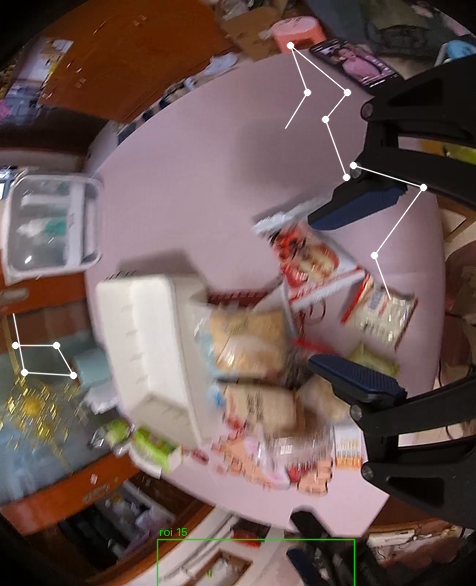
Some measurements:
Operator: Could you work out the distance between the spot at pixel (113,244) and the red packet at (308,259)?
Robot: around 48.8 centimeters
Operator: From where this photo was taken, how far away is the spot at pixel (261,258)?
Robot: around 30.4 centimeters
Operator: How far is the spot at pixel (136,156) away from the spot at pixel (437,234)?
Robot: around 59.6 centimeters
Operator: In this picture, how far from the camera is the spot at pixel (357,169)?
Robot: around 7.3 centimeters
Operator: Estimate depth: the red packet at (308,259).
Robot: around 22.7 centimeters
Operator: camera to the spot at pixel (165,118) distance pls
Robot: around 35.2 centimeters
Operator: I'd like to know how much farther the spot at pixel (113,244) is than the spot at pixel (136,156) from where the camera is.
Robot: around 7.3 centimeters
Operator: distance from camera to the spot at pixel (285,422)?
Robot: around 27.4 centimeters
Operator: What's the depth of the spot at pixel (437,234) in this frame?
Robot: around 19.3 centimeters
